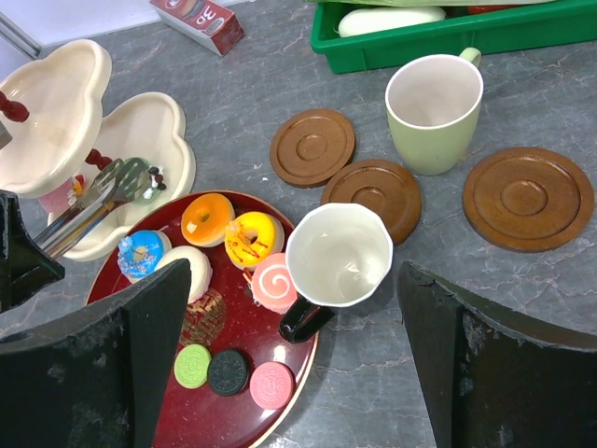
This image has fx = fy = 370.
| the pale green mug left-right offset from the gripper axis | Right: 14.3 centimeters. |
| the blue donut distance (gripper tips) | 34.9 centimeters. |
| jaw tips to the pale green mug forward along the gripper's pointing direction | 25.0 centimeters. |
